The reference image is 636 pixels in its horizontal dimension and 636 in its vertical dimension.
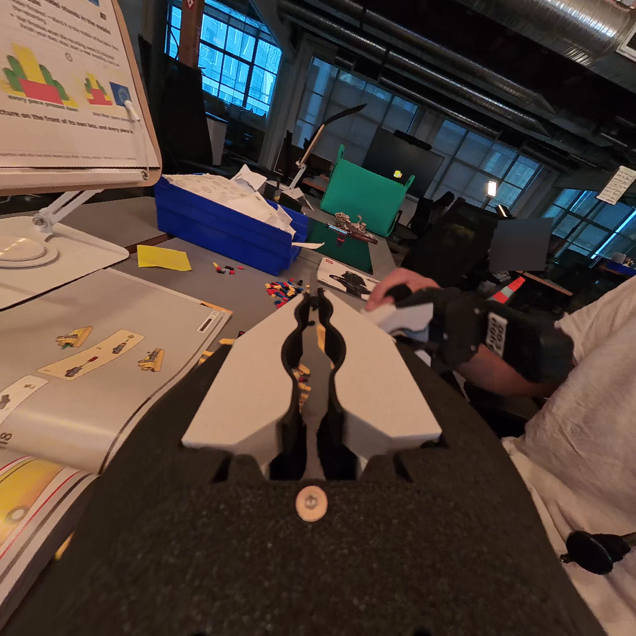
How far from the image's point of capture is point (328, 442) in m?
0.287

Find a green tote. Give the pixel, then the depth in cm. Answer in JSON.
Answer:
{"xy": [364, 199], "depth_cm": 137.2}

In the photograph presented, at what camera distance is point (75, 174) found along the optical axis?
0.904 ft

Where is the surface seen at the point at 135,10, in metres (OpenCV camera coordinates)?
(-2.604, -4.387, 3.810)

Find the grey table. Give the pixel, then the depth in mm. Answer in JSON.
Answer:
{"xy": [247, 299], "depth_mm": 460}

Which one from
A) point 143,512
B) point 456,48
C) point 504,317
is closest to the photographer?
point 143,512

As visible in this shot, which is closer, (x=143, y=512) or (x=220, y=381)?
(x=143, y=512)

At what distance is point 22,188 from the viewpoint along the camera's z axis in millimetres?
241

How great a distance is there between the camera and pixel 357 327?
10.3 centimetres

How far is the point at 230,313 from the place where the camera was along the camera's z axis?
0.409 metres

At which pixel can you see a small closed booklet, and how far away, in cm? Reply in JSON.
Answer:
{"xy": [344, 280], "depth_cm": 67.9}

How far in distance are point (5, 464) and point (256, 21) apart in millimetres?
7326

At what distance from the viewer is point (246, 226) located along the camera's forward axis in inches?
20.36

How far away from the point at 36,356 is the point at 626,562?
0.575 meters

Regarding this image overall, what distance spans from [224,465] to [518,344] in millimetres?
249

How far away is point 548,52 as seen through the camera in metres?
3.443

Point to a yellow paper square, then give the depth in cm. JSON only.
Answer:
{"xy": [161, 258], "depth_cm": 46.2}

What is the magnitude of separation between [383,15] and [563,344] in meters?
5.768

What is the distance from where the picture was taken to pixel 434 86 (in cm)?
466.3

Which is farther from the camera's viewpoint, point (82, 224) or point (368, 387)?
point (82, 224)

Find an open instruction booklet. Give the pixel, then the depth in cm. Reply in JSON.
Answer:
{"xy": [103, 361], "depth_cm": 25.6}

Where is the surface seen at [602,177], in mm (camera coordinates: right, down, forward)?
(5190, -2576, 4876)
